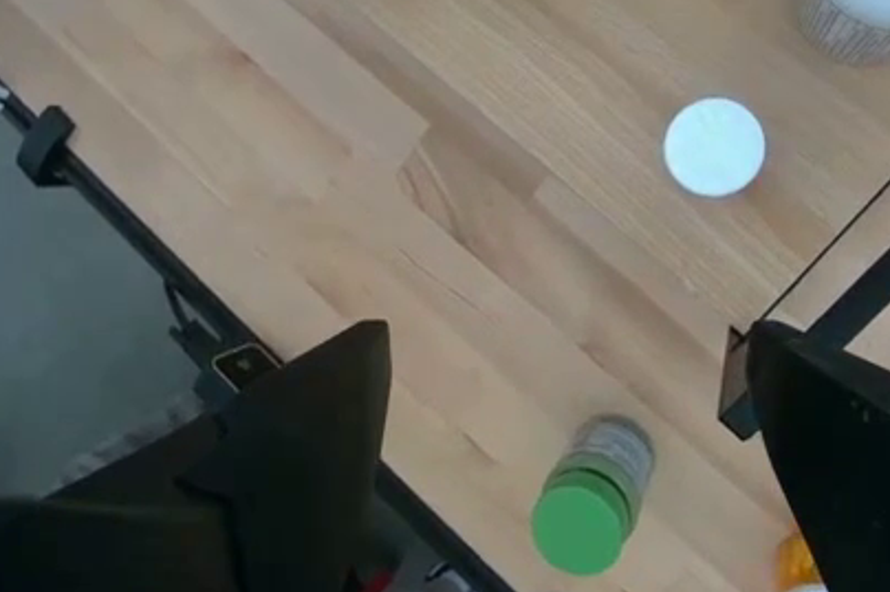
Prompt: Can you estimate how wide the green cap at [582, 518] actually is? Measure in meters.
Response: Close to 0.041 m.

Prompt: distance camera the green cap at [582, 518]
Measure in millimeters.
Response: The green cap at [582, 518] sits about 333 mm away.

